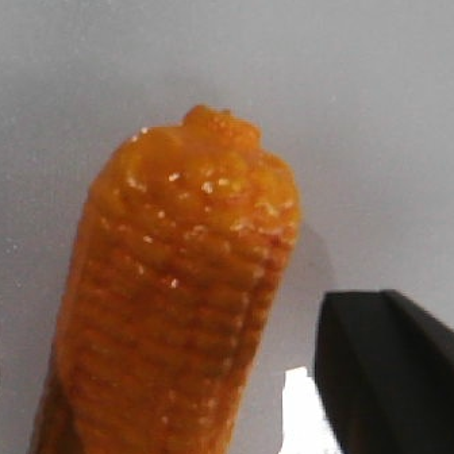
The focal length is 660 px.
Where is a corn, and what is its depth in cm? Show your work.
Location: (189, 227)
Edge pixels: (64, 294), (260, 337)
Span in pixels = √((260 − 64)² + (337 − 294)²) = 201 px
True span ≈ 4.1 cm
Distance from the camera = focal length × true span / span in pixels = 660 × 4.1 / 201 = 13.5 cm
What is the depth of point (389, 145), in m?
0.173
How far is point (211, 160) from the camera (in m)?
0.134
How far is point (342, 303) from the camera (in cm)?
10.7
